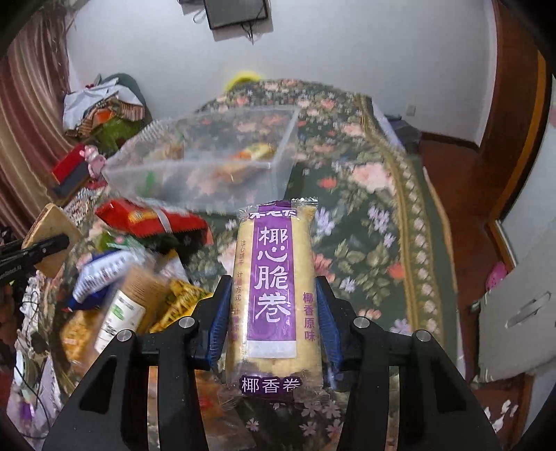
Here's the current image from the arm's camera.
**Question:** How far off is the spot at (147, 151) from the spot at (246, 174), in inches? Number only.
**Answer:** 9.0

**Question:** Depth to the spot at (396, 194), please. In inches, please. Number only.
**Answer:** 8.3

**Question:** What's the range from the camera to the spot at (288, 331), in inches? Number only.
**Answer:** 3.5

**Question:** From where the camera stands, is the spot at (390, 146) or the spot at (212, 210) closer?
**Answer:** spot at (212, 210)

